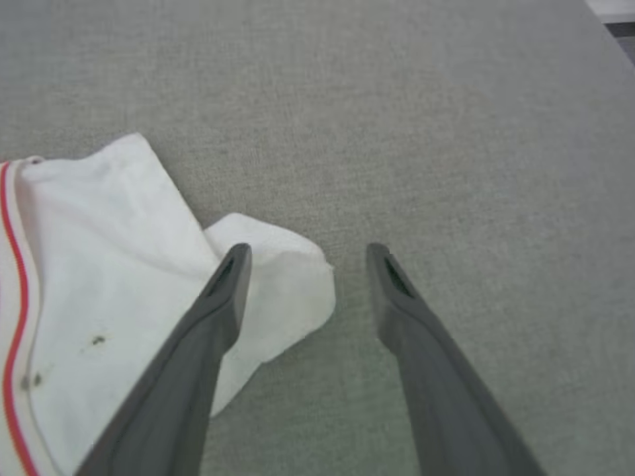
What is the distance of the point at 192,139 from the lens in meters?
0.149

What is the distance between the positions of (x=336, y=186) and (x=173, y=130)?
3.21 inches

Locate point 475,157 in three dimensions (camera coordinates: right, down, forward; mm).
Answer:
(76, -39, 159)

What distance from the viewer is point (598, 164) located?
0.163 m

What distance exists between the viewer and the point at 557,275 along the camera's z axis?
14.2 centimetres

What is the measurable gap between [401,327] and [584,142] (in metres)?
0.163

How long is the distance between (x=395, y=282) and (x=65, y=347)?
117mm

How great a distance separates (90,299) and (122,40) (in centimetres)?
14.2

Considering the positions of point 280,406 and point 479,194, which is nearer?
point 280,406

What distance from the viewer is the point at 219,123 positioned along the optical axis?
153mm

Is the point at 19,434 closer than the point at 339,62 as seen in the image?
Yes

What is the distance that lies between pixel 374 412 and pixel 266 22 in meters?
0.201

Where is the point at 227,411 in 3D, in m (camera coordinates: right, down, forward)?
(-0.033, 0.065, 0.119)

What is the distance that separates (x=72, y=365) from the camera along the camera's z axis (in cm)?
10.8

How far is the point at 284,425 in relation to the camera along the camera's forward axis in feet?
0.390

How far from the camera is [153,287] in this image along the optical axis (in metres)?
0.120

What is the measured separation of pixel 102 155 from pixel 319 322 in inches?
4.53

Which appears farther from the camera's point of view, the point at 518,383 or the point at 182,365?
the point at 518,383

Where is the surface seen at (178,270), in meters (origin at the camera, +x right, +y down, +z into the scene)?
(-0.054, 0.012, 0.122)

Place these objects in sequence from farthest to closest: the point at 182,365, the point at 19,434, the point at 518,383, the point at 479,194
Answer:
the point at 479,194, the point at 518,383, the point at 19,434, the point at 182,365

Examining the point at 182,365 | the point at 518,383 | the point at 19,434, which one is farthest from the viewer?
the point at 518,383

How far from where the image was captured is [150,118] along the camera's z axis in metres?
0.151

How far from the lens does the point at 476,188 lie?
0.502 feet
